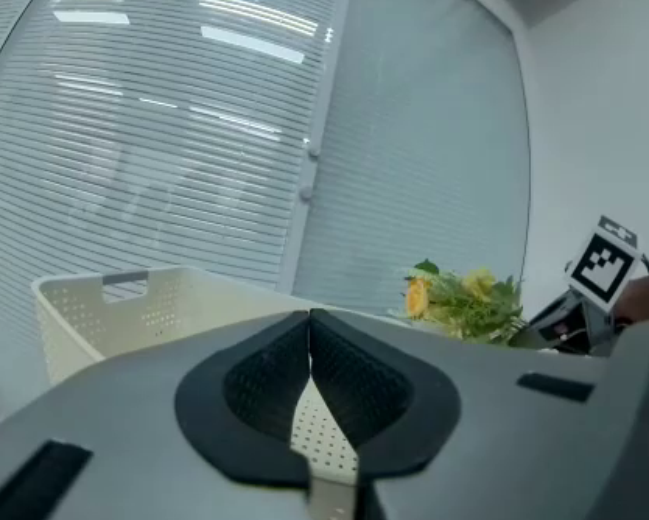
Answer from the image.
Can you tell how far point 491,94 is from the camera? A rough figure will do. 75 cm
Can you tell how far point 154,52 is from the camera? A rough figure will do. 35 cm
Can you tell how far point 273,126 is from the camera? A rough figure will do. 50 cm
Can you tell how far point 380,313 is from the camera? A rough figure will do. 70 cm
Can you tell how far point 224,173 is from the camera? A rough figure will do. 49 cm
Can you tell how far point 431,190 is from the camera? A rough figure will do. 69 cm
